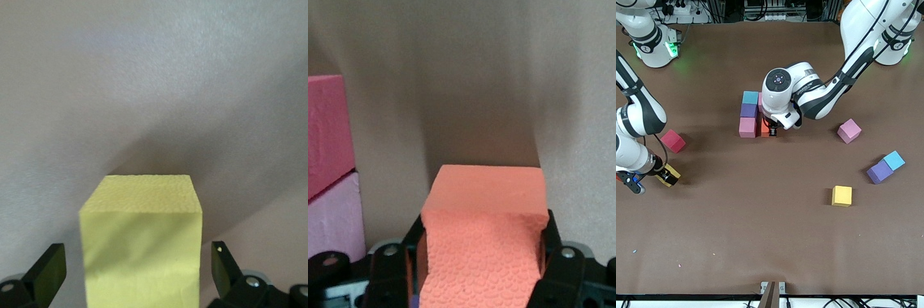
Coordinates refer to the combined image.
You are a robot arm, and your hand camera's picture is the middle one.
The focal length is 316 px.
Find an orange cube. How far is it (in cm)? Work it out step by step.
Pixel: (482, 239)
Edges: (427, 235), (540, 239)
Apparent size = sqrt((540 - 427)^2 + (239 - 235)^2) = 113 px
Physical size ≈ 4.9 cm
Depth = focal length * physical size / apparent size = 316 * 4.9 / 113 = 13.7 cm
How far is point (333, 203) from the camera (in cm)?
17.7
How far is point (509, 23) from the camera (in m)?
0.174
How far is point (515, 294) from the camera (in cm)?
13.5
